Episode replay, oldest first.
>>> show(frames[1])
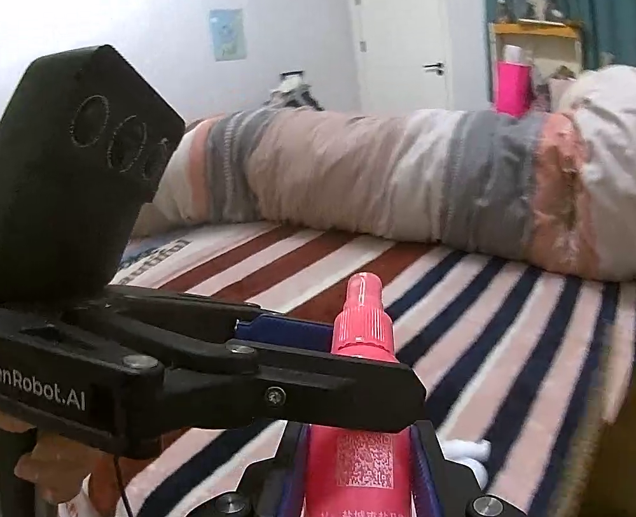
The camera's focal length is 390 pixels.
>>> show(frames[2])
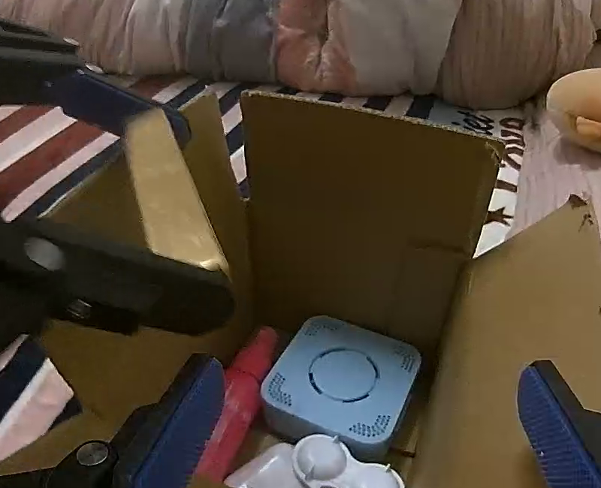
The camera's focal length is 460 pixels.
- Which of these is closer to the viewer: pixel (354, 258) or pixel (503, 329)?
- pixel (503, 329)
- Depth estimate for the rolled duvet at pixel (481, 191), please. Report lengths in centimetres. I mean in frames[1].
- 58.2cm
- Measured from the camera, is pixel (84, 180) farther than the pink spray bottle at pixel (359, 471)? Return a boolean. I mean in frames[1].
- true
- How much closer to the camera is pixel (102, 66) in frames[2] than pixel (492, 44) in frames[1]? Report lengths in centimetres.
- 164.3cm
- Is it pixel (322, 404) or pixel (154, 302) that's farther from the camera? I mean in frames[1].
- pixel (154, 302)
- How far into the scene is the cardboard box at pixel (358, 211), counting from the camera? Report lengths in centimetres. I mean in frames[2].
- 24.0cm
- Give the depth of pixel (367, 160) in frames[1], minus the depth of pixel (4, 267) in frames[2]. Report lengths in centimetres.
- 61.0cm
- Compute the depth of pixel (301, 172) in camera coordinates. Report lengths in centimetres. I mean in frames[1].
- 74.9cm
